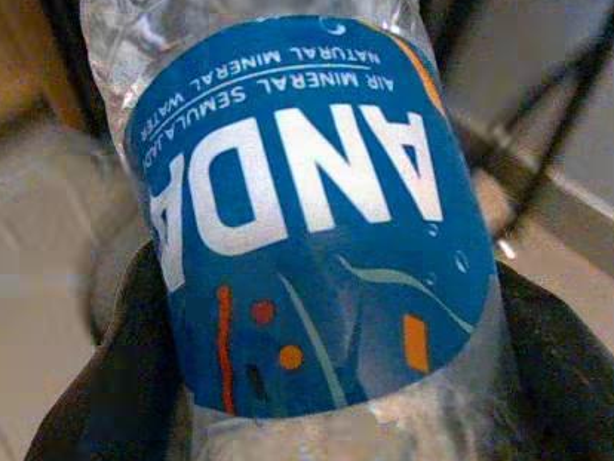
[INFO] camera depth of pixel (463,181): 7.8 centimeters
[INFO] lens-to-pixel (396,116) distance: 7.2 centimeters
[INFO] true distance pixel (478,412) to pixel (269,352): 2.4 centimeters
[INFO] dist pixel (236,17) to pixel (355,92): 2.0 centimeters
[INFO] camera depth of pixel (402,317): 6.5 centimeters
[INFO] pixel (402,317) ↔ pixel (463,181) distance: 2.3 centimeters
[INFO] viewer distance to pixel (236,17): 7.8 centimeters
